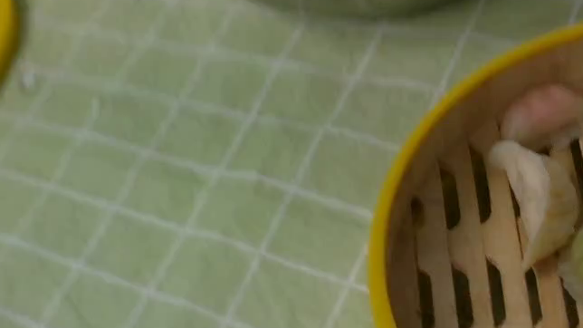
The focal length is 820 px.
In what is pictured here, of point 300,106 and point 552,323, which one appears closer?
point 552,323

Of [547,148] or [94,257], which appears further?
[94,257]

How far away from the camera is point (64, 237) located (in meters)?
0.456

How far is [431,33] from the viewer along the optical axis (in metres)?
0.479

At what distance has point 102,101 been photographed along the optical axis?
1.681 feet

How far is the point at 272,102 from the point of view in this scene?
18.78 inches

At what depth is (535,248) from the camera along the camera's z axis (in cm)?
35.0

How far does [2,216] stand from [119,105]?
3.88 inches

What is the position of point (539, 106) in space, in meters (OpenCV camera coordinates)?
(0.109, -0.025, 0.382)

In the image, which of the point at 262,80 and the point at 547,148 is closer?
the point at 547,148

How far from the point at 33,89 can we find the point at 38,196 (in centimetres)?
9.3

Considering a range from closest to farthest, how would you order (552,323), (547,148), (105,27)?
(552,323)
(547,148)
(105,27)

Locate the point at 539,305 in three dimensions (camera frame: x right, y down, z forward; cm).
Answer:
(10.2, 5.9, 35.1)

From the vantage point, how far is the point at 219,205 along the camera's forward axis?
442 millimetres

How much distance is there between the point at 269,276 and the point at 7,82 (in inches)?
10.02

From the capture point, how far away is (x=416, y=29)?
1.584 feet

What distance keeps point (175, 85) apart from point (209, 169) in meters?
0.074

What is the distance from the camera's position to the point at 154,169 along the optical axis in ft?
1.539

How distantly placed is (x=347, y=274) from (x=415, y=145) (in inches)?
3.05

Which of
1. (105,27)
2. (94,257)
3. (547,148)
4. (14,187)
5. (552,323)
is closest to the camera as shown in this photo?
(552,323)

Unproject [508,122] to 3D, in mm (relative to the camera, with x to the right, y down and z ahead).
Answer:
(97, -18, 386)

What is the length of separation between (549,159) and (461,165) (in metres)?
0.039

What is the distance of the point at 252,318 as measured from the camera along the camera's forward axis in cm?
39.7
